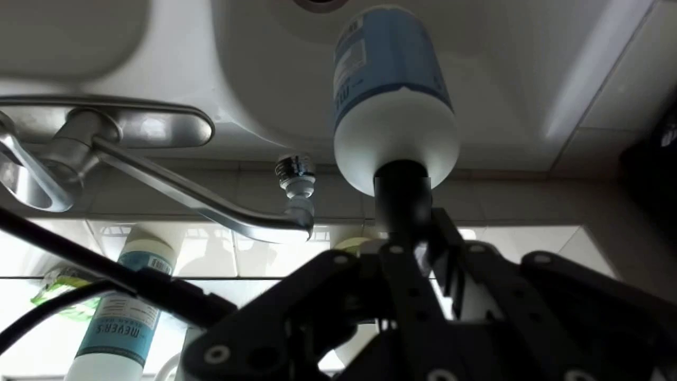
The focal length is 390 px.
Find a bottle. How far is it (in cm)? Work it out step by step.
Location: (393, 111)
Edges: (334, 106), (447, 90)
Size in pixels = √((447 − 334)² + (106 − 90)²) = 114 px
True size ≈ 5.4 cm
Depth = focal length × true size ÷ size in pixels = 390 × 5.4 ÷ 114 = 18.5 cm
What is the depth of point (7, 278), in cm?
48.1
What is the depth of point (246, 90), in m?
0.447
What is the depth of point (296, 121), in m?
0.491
